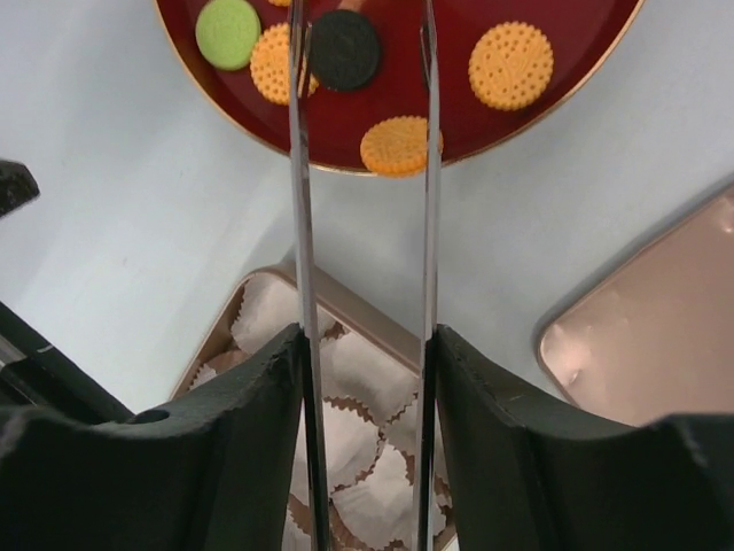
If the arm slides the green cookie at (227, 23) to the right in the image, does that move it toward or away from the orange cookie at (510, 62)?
toward
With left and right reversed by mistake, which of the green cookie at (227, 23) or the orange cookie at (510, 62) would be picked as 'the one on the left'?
the orange cookie
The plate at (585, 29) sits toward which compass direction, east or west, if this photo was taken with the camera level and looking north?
east
